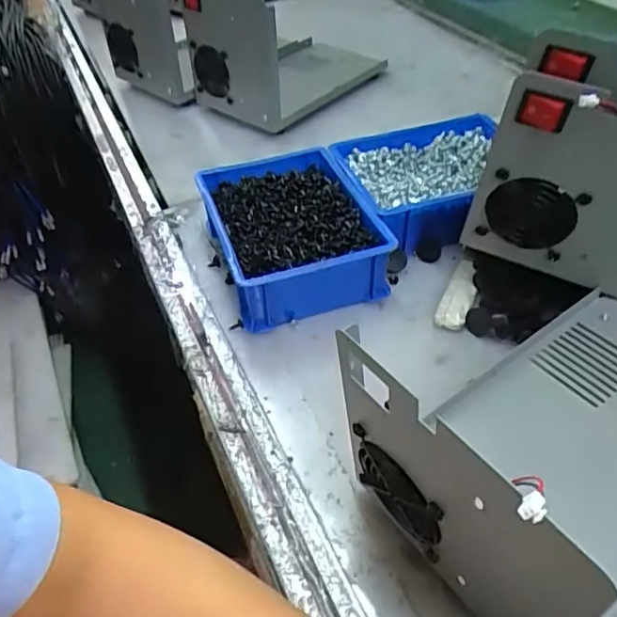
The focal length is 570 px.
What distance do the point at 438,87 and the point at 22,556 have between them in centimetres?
88.2

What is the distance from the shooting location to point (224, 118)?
76.9 centimetres

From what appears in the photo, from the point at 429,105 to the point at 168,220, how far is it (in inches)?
20.76

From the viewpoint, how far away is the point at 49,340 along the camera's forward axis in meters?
1.160

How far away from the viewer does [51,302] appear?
3.956ft

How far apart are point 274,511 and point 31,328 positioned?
3.103ft

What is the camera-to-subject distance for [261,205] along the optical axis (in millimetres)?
550

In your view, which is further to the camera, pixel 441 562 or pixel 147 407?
pixel 147 407

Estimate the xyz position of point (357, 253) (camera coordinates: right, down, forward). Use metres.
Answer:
(0.042, -0.047, 0.483)

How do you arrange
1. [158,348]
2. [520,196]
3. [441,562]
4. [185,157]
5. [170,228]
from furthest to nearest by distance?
[158,348] > [185,157] > [170,228] > [520,196] > [441,562]

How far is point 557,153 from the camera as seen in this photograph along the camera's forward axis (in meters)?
0.399

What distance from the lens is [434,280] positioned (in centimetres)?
54.9

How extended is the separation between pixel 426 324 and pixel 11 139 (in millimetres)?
842

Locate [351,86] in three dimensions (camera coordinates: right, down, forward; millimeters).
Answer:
(63, -330, 845)

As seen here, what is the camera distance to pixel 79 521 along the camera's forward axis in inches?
11.99

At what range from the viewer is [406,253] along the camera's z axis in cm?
56.1

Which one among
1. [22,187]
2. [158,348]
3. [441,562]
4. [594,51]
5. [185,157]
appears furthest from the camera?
[158,348]

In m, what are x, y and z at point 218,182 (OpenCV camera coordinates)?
(-0.094, -0.132, 0.596)

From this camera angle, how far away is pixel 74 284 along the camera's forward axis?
4.048 ft

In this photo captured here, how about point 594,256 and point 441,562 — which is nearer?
point 441,562

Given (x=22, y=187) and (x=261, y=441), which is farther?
(x=22, y=187)

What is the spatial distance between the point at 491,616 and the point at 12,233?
102.1 centimetres

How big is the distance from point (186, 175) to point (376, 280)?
1.000 feet
